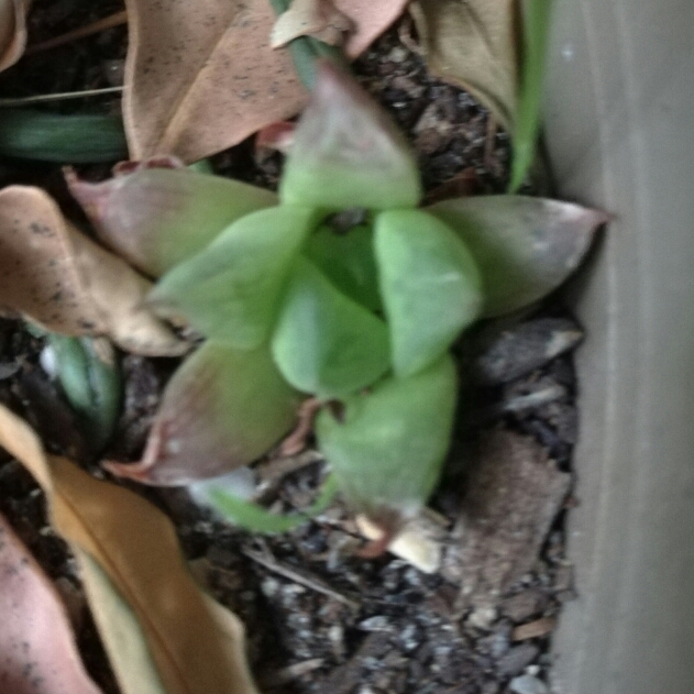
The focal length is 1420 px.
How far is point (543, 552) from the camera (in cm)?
17.5
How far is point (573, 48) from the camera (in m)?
0.17
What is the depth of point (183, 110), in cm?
17.7
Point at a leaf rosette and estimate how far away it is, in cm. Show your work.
Pixel: (327, 299)
Opposite edges: (151, 308), (604, 220)
Span in pixels = √((604 - 151)² + (308 - 220)²) = 461 px
True span ≈ 5.0 cm
Depth = focal length · true span / span in pixels = 1420 · 5.0 / 461 = 15.4 cm
